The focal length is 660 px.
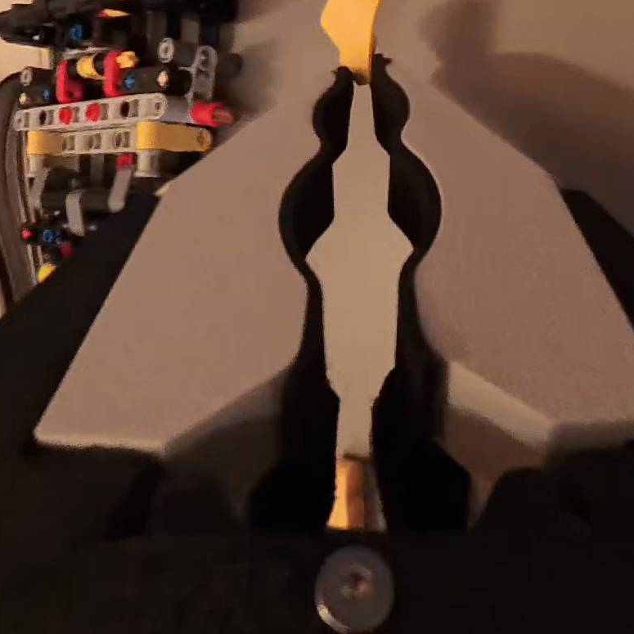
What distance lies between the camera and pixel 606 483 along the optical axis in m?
0.066

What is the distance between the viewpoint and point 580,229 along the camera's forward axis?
0.087 metres

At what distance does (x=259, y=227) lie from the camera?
90 mm

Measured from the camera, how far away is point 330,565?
0.193ft

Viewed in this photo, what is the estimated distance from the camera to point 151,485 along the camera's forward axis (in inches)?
2.72

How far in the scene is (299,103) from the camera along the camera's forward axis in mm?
110

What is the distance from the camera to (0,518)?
6.7 cm

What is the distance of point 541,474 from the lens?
6.6 centimetres

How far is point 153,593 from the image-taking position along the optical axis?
0.058m
